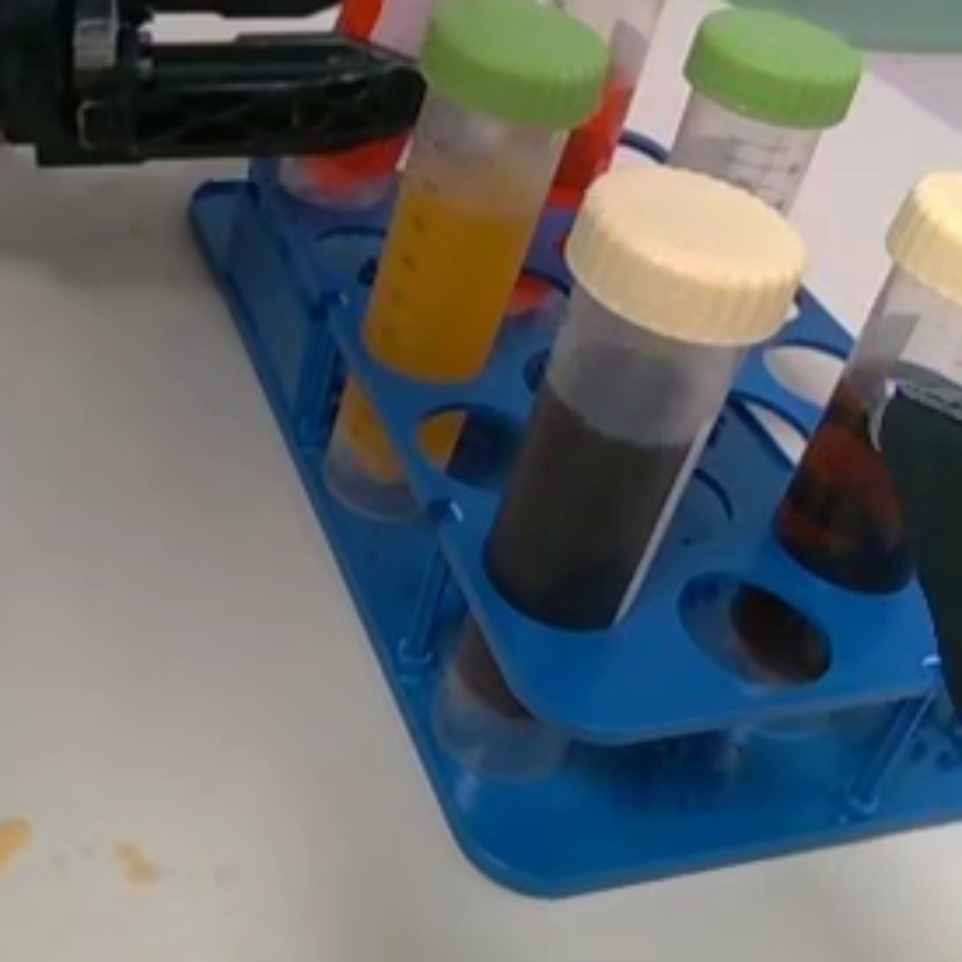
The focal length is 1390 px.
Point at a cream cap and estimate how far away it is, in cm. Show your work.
Location: (669, 250)
Edge pixels: (579, 221), (791, 292)
Apparent span = sqrt((791 - 579)^2 + (292 - 221)^2) = 224 px
Physical span: about 3.3 cm
Distance from the camera = focal length * physical span / apparent span = 1390 * 3.3 / 224 = 20.5 cm
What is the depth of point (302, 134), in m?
0.31
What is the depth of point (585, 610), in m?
0.23
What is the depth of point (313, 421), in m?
0.32
